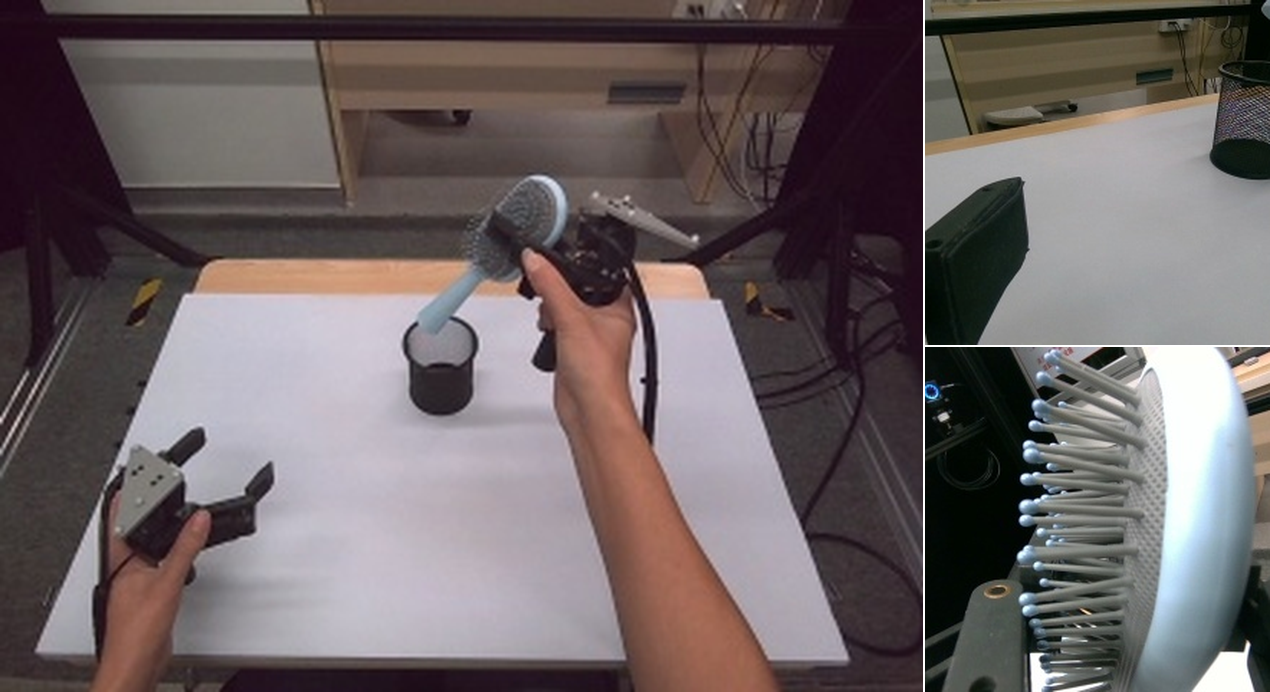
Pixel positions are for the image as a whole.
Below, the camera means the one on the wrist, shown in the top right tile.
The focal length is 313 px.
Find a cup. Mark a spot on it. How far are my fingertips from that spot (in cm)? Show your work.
Where the fingertips would meet: at (1157, 193), depth ~ 11.4 cm
Cup: at (1259, 120), depth ~ 28.6 cm
Ahead = object depth - fingertip depth = 28.6 - 11.4 = 17.2 cm
Right of the fingertips ~ 10.8 cm
Down from the fingertips ~ -5.6 cm
Straight-line distance = sqrt(ahead**2 + right**2 + down**2) = sqrt(17.2**2 + 10.8**2 + (-5.6)**2) = 21.1 cm
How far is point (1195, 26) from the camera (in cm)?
151.8
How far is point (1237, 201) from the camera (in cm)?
28.1
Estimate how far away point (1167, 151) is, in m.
0.37
